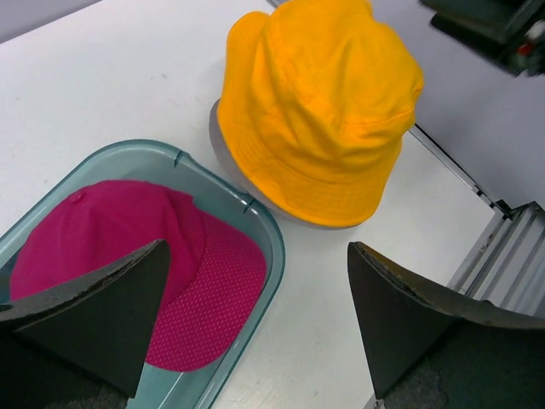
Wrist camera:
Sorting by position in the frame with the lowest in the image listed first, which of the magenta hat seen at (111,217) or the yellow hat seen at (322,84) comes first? the magenta hat
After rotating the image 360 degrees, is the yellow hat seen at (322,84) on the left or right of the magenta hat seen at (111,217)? right
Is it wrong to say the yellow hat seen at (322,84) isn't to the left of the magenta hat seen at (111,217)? no
